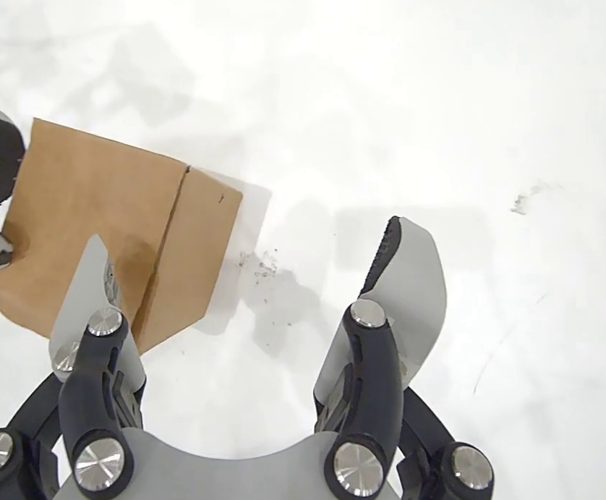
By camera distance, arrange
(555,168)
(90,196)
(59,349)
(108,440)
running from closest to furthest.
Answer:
1. (108,440)
2. (59,349)
3. (90,196)
4. (555,168)

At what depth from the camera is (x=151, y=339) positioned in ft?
0.461

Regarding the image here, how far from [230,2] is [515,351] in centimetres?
25.2

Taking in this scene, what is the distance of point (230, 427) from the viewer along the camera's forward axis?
208 millimetres

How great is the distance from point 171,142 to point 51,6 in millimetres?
151

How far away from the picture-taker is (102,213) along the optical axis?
124 mm

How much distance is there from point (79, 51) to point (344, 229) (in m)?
0.220

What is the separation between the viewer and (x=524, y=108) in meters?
0.183

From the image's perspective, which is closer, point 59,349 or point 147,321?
point 59,349

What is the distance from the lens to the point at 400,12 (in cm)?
18.7

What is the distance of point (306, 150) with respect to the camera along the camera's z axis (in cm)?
19.6

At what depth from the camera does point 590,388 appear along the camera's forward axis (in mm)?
185

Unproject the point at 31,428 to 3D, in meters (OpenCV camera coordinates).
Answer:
(-0.060, 0.040, 0.068)

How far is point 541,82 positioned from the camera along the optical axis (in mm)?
181

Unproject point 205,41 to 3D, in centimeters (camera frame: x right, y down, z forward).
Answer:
(-6.3, -13.0, 20.0)

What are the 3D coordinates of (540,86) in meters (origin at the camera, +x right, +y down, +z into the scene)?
(0.118, -0.081, 0.181)

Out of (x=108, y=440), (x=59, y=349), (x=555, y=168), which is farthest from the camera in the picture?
(x=555, y=168)

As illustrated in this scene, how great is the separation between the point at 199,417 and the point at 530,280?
19.8cm

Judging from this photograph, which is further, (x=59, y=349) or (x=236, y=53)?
(x=236, y=53)

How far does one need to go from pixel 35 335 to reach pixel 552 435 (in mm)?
320

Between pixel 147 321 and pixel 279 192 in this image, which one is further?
pixel 279 192

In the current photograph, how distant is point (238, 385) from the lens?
206 millimetres

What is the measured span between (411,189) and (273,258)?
8.4cm
